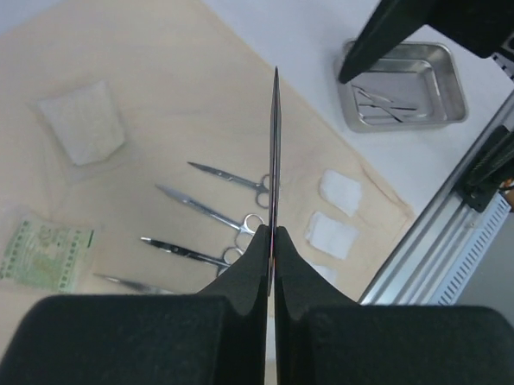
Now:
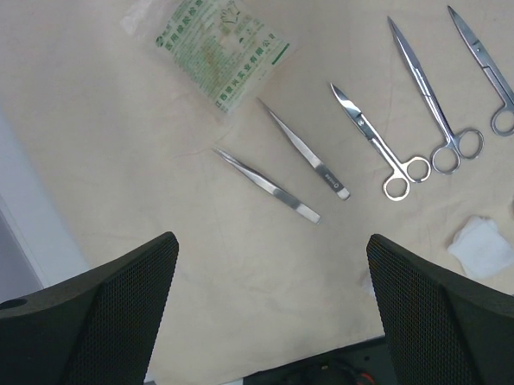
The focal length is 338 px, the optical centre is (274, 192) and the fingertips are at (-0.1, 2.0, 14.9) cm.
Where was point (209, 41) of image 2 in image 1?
[36, 256]
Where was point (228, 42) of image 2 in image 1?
[50, 250]
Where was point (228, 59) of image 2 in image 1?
[55, 260]
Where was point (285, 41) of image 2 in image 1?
[90, 230]
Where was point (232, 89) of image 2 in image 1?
[66, 277]
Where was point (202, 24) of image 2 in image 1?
[27, 249]
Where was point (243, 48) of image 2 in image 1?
[62, 248]
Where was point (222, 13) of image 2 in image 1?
[39, 235]
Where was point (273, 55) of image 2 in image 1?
[85, 242]
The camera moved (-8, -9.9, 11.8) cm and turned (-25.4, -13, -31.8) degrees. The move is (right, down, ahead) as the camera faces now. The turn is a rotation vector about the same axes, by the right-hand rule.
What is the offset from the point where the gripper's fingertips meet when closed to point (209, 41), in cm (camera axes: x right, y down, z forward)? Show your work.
Same point in image 1: (36, 256)
Lens distortion: too large to triangulate
Depth by eye ≈ 26.4 cm
Right of the camera = (x - centre x) * depth / focal length = (209 - 274) * 26.4 / 338 = -5.1 cm
Down from the camera = (y - centre y) * depth / focal length = (41 - 192) * 26.4 / 338 = -11.8 cm
Offset = (right, down, depth) - fingertips = (-5.1, -11.8, 26.4) - (-0.1, 2.0, 14.9) = (-5.0, -13.8, 11.5) cm
Between the fingers? no
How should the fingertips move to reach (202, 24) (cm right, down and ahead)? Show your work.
Same point in image 1: (27, 249)
Lens distortion: too large to triangulate
Depth by eye ≈ 26.1 cm
Right of the camera = (x - centre x) * depth / focal length = (202 - 274) * 26.1 / 338 = -5.6 cm
Down from the camera = (y - centre y) * depth / focal length = (24 - 192) * 26.1 / 338 = -13.0 cm
Offset = (right, down, depth) - fingertips = (-5.6, -13.0, 26.1) - (-0.1, 2.0, 14.9) = (-5.5, -15.0, 11.2) cm
Between the fingers? no
